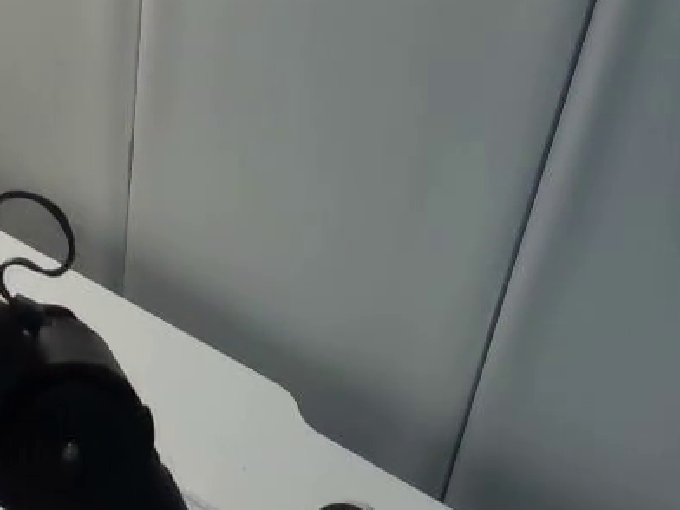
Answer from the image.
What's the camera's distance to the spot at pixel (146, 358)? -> 916 mm
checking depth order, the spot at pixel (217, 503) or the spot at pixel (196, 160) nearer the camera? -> The spot at pixel (217, 503)
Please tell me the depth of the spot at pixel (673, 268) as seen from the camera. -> 722 mm
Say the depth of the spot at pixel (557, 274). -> 772 mm
